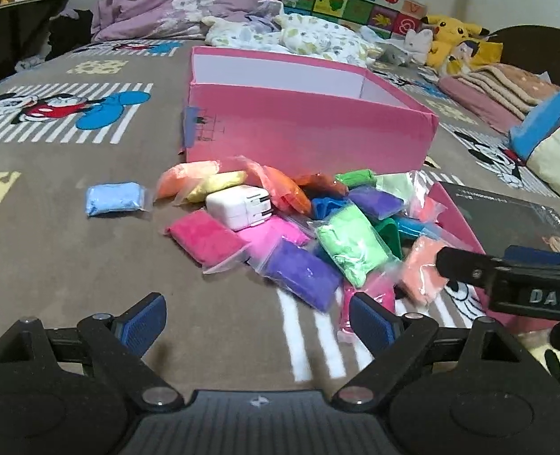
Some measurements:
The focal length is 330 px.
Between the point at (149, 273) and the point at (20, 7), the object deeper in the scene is the point at (20, 7).
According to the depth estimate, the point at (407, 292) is 0.26 meters from the camera.
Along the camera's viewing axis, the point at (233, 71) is 0.44 meters out.
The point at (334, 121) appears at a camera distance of 0.31 meters.
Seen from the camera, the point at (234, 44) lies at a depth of 0.92 meters.
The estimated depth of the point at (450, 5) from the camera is 1.56 meters.
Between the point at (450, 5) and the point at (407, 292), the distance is 2.17 meters.
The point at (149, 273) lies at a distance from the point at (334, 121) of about 0.22 meters.
